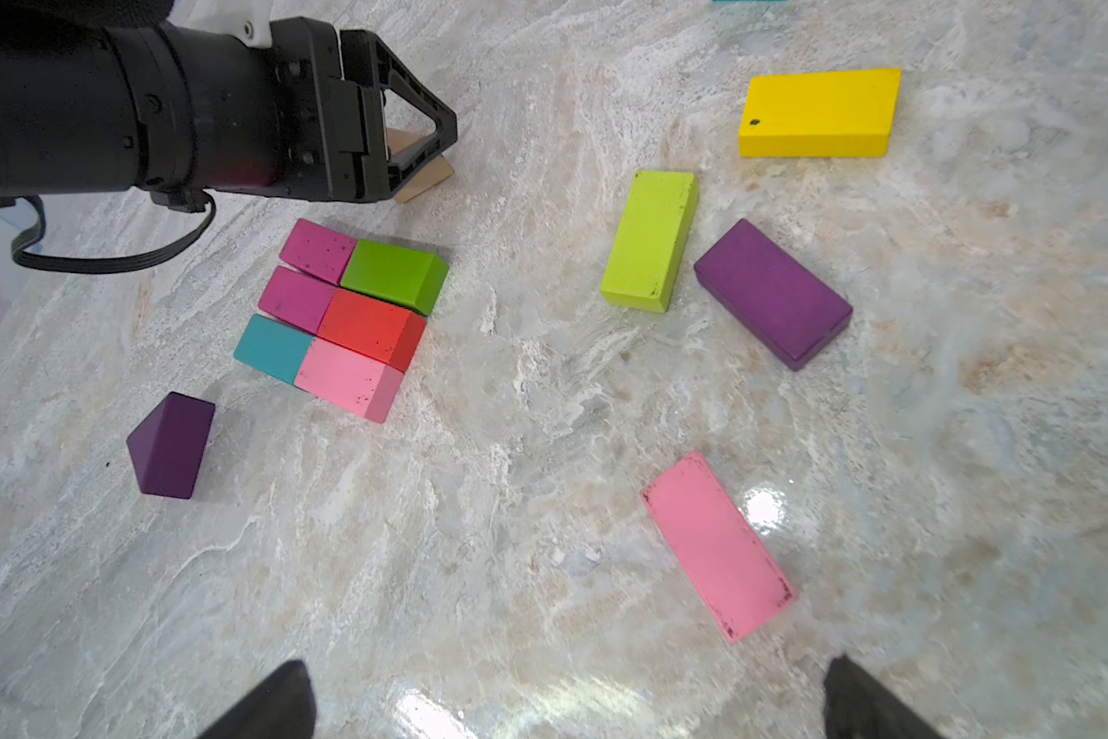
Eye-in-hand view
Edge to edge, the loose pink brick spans 2.9 cm.
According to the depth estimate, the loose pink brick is 19.2 cm from the camera.
